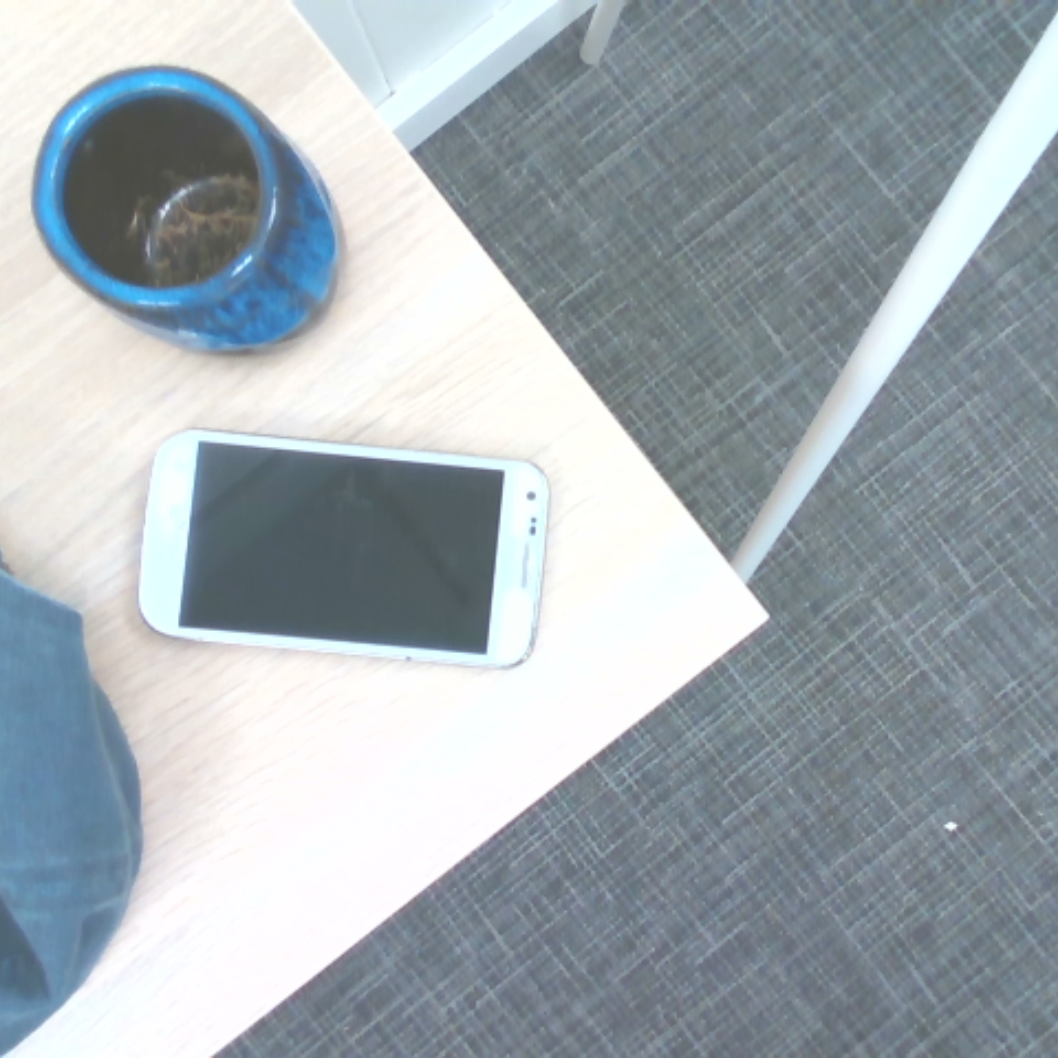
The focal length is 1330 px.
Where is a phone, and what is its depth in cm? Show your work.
Position in the image: (300, 545)
Edges: (143, 529), (541, 568)
Apparent size = sqrt((541 - 143)^2 + (568 - 529)^2) = 400 px
Actual size: about 12.8 cm
Depth = focal length * actual size / apparent size = 1330 * 12.8 / 400 = 42.6 cm
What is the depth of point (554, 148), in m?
1.22
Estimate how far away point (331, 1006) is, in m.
1.16
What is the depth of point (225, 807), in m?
0.44
